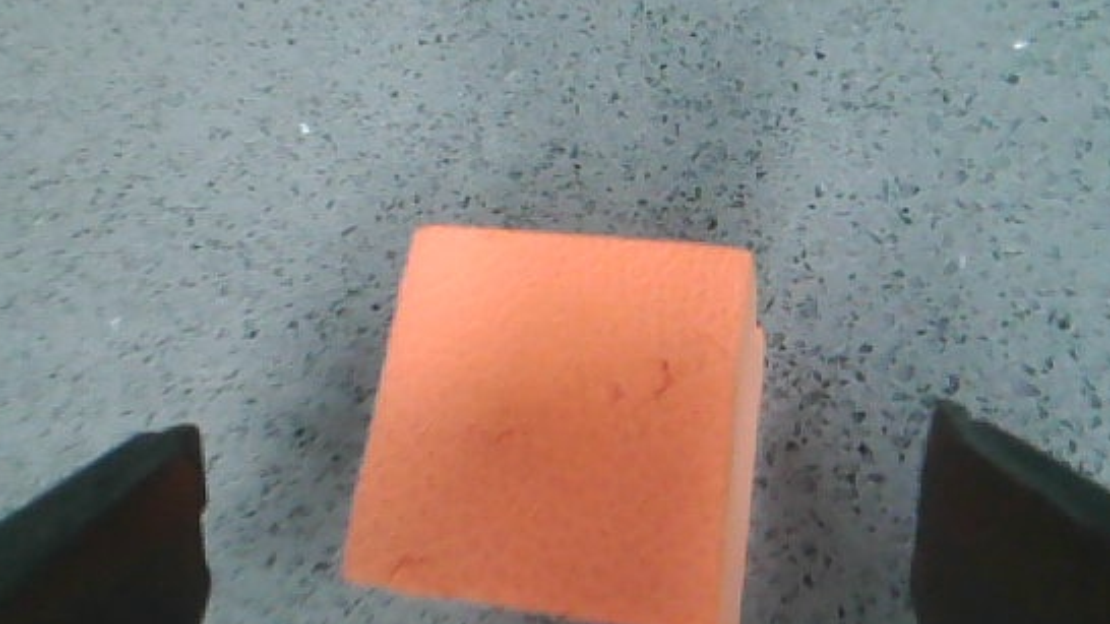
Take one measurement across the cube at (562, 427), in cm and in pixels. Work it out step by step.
Real span ≈ 5.9 cm
Edge pixels: (538, 612), (588, 235)
Apparent span = √((588 − 538)² + (612 − 235)²) = 380 px
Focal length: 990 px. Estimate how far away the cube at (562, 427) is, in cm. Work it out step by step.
Distance from the camera = focal length × real span ÷ apparent span = 990 × 5.9 ÷ 380 = 15.4 cm
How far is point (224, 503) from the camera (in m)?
0.232
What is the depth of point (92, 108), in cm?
28.0
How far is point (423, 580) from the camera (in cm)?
15.2
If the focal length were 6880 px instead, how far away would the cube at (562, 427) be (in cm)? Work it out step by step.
Distance from the camera = focal length × real span ÷ apparent span = 6880 × 5.9 ÷ 380 = 106.8 cm
